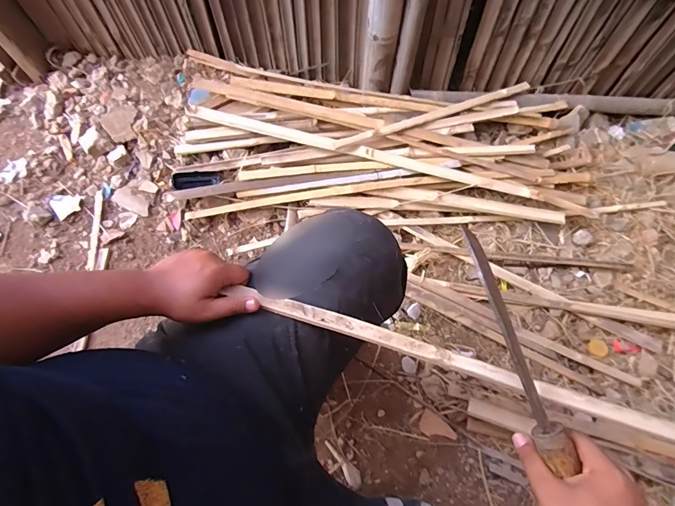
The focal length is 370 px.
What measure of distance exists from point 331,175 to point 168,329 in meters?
0.536

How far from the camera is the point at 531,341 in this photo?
31.45 inches

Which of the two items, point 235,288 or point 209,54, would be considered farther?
point 209,54

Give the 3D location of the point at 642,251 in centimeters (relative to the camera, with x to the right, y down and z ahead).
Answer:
(74.1, -0.4, 88.7)

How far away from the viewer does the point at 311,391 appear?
46.5 centimetres

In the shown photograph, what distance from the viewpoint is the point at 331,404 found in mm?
771

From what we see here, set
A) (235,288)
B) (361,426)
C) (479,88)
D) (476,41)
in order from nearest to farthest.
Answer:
(235,288) → (361,426) → (476,41) → (479,88)

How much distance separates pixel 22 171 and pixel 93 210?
0.785 ft

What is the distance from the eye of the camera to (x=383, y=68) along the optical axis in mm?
914

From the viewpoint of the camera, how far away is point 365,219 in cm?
50.6

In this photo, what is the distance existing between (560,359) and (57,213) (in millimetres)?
1241

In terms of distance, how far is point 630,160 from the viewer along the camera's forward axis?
0.996m

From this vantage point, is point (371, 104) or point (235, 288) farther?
point (371, 104)

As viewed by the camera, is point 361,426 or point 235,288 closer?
point 235,288

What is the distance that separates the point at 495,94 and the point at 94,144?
1.053 m

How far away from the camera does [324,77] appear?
1018mm

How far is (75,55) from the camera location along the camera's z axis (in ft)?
3.388

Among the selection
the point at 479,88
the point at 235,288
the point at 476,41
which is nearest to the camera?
the point at 235,288

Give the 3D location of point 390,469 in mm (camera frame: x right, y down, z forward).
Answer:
(107, 436, 738)

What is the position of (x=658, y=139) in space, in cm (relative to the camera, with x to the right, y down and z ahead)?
(90.3, -31.8, 102.8)

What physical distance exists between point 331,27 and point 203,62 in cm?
36.2

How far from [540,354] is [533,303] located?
11.1cm

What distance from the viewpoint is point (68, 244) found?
89.0cm
